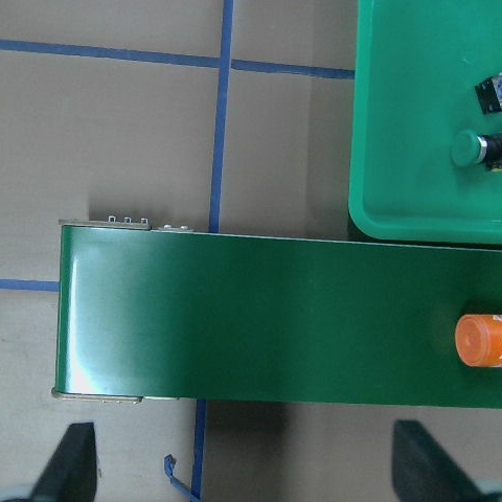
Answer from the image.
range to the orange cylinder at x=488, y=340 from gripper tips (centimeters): 34.6
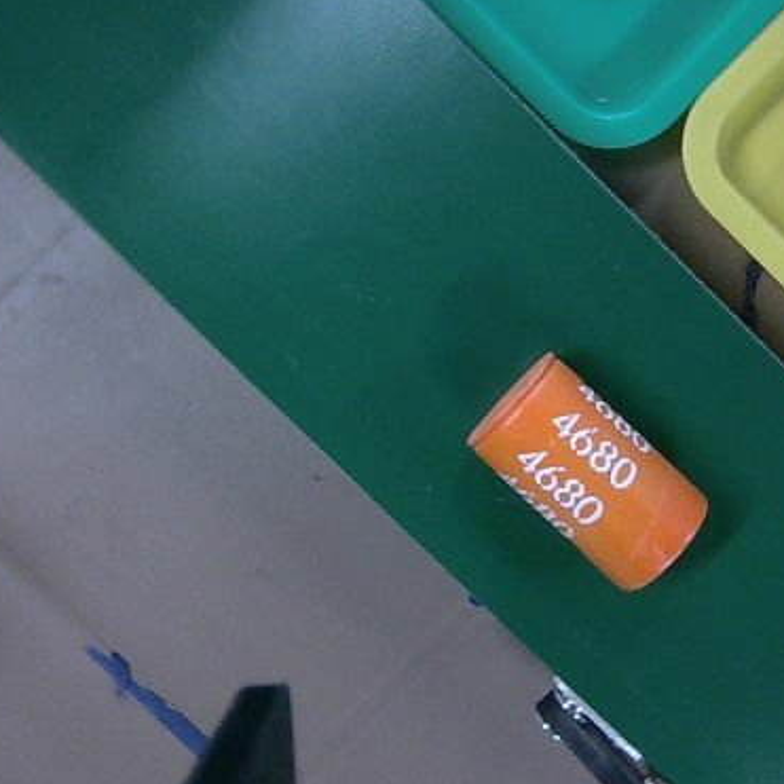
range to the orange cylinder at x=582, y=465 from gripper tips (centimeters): 18.4
